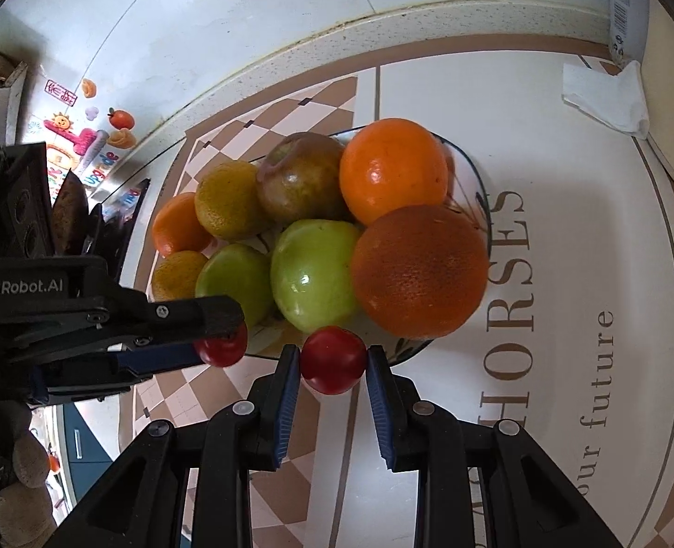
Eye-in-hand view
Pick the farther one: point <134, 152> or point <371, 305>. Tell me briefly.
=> Point <134, 152> is further away.
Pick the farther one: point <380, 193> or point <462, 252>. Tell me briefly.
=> Point <380, 193> is further away.
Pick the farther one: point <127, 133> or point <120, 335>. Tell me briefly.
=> Point <127, 133> is further away.
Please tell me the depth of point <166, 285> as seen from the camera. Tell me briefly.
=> About 17.8 cm.
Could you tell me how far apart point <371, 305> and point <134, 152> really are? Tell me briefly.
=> Somewhere around 57.9 cm.
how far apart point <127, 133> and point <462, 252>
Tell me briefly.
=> Somewhere around 57.9 cm.
